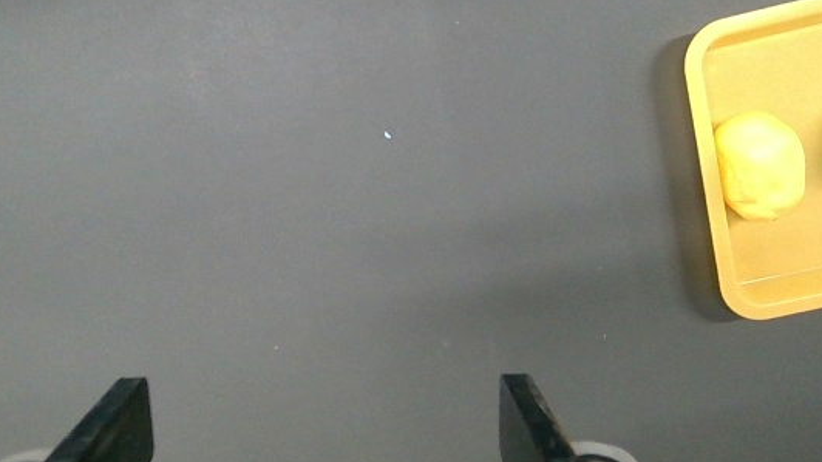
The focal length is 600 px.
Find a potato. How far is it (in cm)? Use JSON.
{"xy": [760, 164], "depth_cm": 47.5}
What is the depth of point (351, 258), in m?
0.551
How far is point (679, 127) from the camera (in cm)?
52.7
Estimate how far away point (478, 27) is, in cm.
51.9
